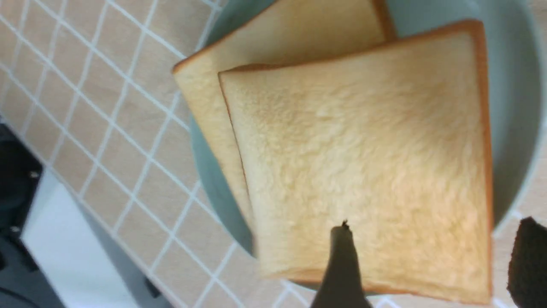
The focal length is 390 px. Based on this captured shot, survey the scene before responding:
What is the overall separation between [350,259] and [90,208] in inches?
12.35

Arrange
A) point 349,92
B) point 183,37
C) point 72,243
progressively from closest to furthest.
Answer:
point 349,92 → point 183,37 → point 72,243

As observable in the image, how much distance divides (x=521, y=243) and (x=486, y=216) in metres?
0.04

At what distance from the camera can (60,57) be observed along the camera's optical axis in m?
0.35

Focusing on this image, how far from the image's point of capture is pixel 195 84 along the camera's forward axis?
0.22 m

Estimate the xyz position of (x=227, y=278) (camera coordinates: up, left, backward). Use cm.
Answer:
(-8.8, 3.4, -28.5)

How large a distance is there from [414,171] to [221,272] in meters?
0.18

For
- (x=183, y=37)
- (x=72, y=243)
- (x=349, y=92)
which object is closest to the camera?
(x=349, y=92)

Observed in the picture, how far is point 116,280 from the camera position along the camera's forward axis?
0.37m

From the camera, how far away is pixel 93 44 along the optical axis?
0.32 metres

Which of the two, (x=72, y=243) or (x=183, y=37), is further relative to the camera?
(x=72, y=243)

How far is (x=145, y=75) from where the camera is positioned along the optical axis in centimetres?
29.7

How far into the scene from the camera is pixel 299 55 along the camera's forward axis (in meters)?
0.18

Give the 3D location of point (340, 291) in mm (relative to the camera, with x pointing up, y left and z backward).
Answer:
(-31, -15, -89)

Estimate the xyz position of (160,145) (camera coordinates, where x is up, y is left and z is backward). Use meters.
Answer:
(0.010, 0.088, -0.300)

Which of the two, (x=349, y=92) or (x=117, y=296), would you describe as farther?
(x=117, y=296)

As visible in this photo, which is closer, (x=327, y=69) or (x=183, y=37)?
(x=327, y=69)

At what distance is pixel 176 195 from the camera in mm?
299

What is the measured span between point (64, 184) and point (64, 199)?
0.056ft

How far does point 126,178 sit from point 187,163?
2.73 inches

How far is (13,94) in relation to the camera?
391mm

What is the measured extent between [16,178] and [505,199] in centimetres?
40.5

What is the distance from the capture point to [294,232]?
19.4 cm
